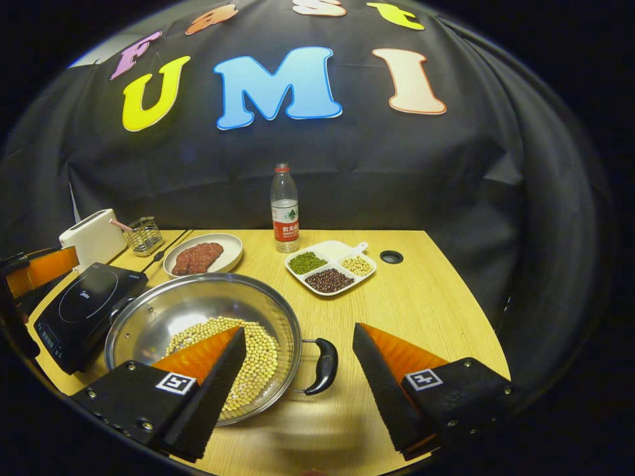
Can you measure pixel 325,131 to pixel 318,206? Report lengths in cm. Round it.
Answer: 23 cm
please estimate depth for pixel 260,391
Report lengths in cm. Round it.
Answer: 17 cm
If you stretched a string from pixel 276,112 straight to pixel 184,191, how long would it be? Report lengths in cm. Round it.
Answer: 39 cm
Depth check: is pixel 276,112 in front of pixel 335,307 from the camera's point of view? (Y/N)
Answer: N
Kindly provide the distance between pixel 307,117 and pixel 260,391. Report lengths in cm. Round it.
Answer: 62 cm
Is it the case that pixel 318,206 lies farther from the camera than pixel 325,131? (Y/N)
Answer: Y
